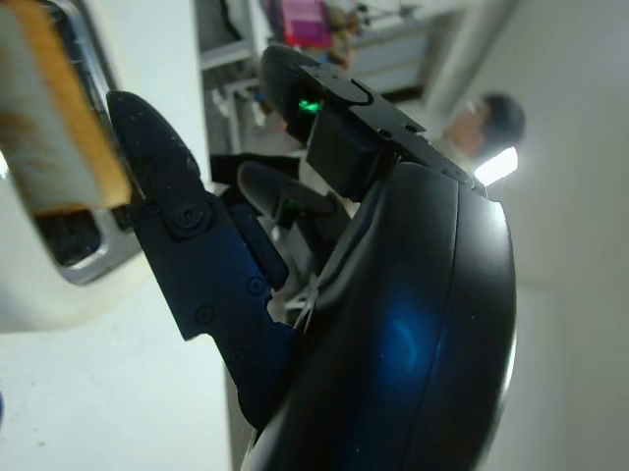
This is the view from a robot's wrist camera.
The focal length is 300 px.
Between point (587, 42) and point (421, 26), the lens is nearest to point (587, 42).
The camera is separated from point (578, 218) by 2.36 m.
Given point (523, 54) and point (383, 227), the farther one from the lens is point (523, 54).
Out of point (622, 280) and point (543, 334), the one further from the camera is point (543, 334).
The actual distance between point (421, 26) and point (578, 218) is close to 2.72 m.
